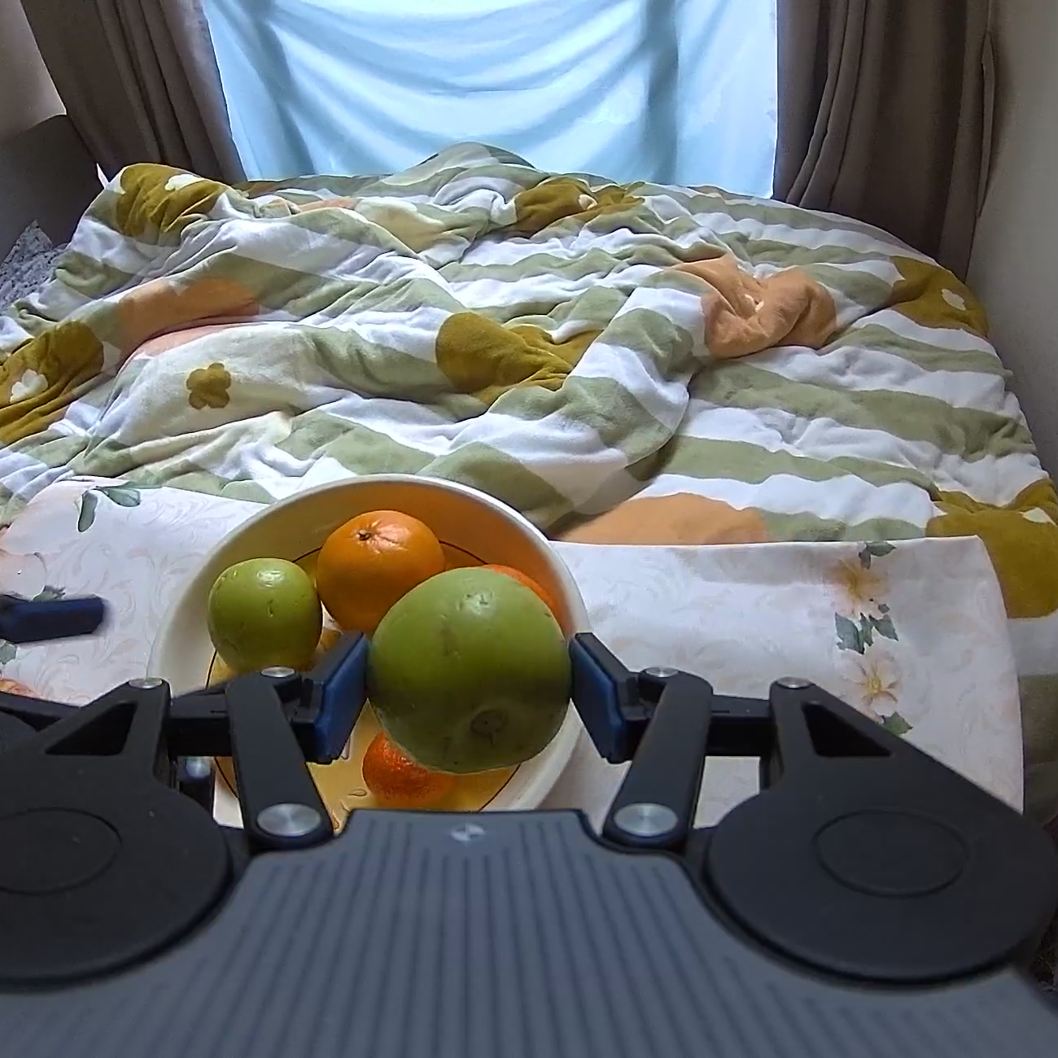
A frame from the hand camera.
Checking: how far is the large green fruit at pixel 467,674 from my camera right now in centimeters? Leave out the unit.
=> 11.9
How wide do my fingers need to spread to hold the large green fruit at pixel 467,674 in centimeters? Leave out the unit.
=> 4.4
